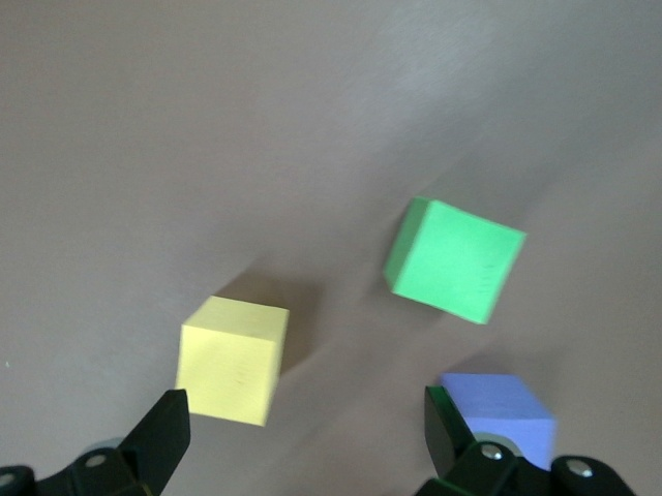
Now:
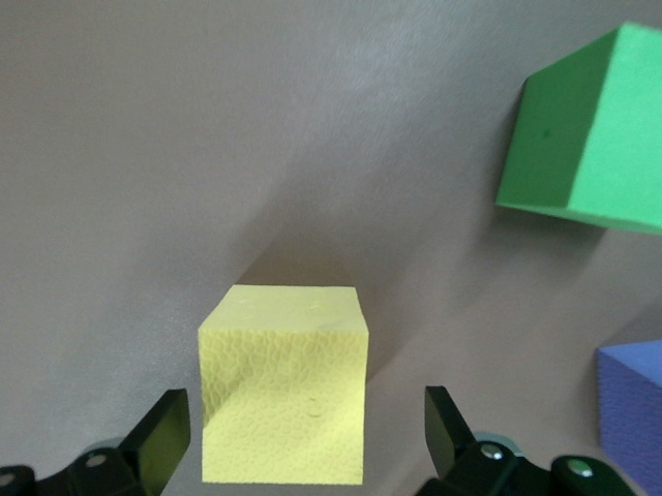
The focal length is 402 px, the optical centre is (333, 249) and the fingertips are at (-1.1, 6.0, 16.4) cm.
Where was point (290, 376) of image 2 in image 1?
[229, 359]
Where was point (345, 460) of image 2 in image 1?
[253, 409]
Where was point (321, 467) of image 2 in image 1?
[239, 411]
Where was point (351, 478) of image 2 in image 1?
[254, 421]
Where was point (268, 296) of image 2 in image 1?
[230, 307]
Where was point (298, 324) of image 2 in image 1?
[239, 330]
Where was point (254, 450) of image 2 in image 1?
[204, 395]
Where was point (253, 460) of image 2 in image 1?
[203, 401]
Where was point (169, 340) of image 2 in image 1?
[166, 323]
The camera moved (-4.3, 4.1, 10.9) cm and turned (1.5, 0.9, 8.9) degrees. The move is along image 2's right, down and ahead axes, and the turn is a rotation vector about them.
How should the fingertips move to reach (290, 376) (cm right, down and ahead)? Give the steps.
In image 1: (229, 359)
Lens distortion: small
Without the rotation = (229, 359) rotated by (-1.5, -0.9, -8.9) degrees = (241, 386)
Disparity in x = 241 - 290 = -49 px
Pixels from centre = 241 - 333 = -92 px
Depth = (focal length * move right - pixels from centre * move ahead) / disparity = (402 * (-4.3) - (-92) * 10.9) / (-49) = (-1728.6 - (-1002.8)) / (-49) = -725.8 / (-49) = 14.8 cm
Right of the camera = (x - centre x) * depth / focal length = (290 - 333) * 14.8 / 402 = -1.6 cm
Down from the camera = (y - centre y) * depth / focal length = (376 - 249) * 14.8 / 402 = 4.7 cm
From the fingertips = (right, down, depth) - fingertips = (-1.6, 4.7, 14.8) - (-1.1, 6.0, 16.4) = (-0.5, -1.3, -1.6) cm
If I closed now, would that point be between the fingertips? maybe
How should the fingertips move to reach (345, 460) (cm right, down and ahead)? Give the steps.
In image 1: (253, 409)
Lens distortion: small
Without the rotation = (253, 409) rotated by (-1.5, -0.9, -8.9) degrees = (272, 433)
Disparity in x = 272 - 345 = -73 px
Pixels from centre = 272 - 333 = -61 px
Depth = (focal length * move right - pixels from centre * move ahead) / disparity = (402 * (-4.3) - (-61) * 10.9) / (-73) = (-1728.6 - (-664.9)) / (-73) = -1063.7 / (-73) = 14.6 cm
Right of the camera = (x - centre x) * depth / focal length = (345 - 333) * 14.6 / 402 = 0.4 cm
Down from the camera = (y - centre y) * depth / focal length = (460 - 249) * 14.6 / 402 = 7.7 cm
From the fingertips = (right, down, depth) - fingertips = (0.4, 7.7, 14.6) - (-1.1, 6.0, 16.4) = (1.5, 1.7, -1.8) cm
If I closed now, would that point be between the fingertips? maybe
